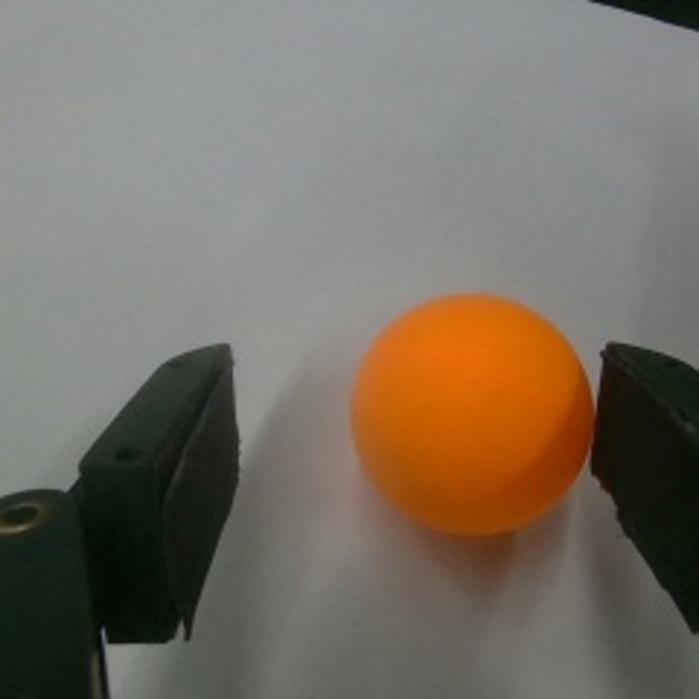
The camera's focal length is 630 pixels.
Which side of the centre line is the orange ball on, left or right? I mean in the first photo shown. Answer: Right
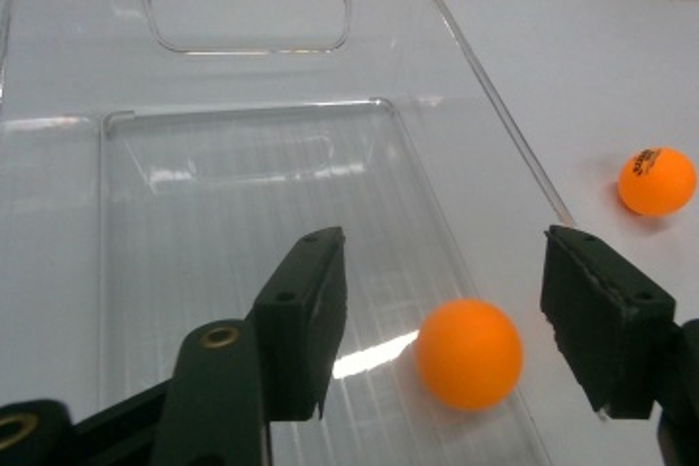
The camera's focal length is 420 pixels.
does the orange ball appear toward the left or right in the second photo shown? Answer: Right
